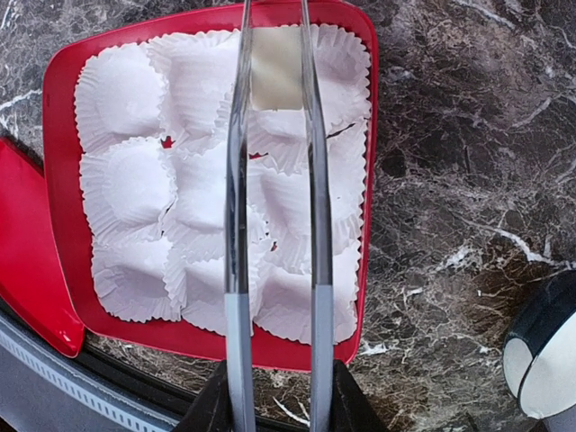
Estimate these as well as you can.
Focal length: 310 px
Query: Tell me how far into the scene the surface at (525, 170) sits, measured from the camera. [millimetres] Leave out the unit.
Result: 160
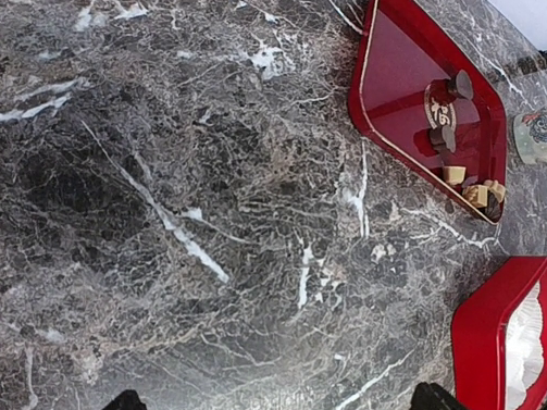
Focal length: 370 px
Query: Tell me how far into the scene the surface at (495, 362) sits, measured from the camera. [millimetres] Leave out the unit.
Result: 278
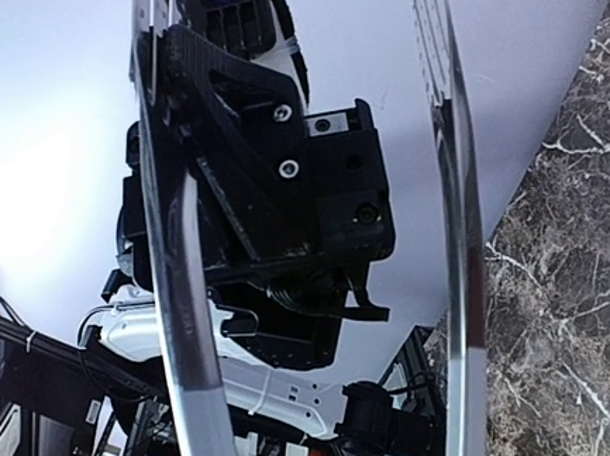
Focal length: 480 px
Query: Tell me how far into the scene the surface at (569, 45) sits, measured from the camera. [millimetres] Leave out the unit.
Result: 581
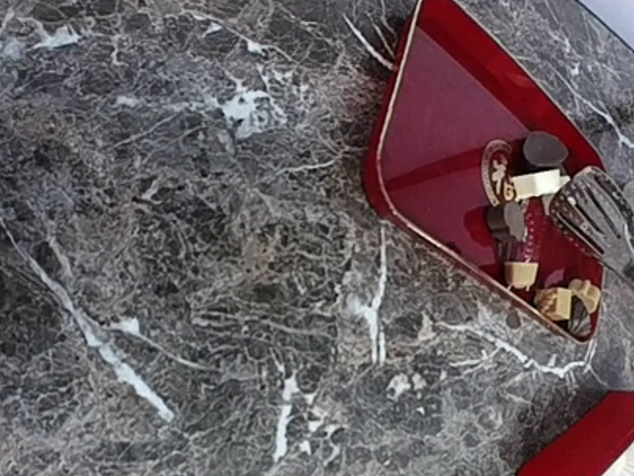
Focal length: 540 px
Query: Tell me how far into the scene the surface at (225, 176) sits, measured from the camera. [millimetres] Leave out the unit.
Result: 235
